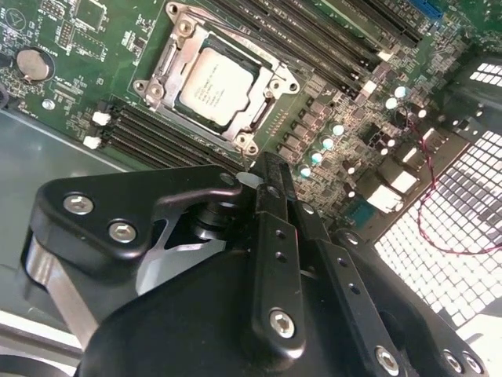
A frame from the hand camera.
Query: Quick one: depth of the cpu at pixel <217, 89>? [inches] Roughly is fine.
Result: 9
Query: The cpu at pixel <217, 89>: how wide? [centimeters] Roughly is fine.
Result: 4
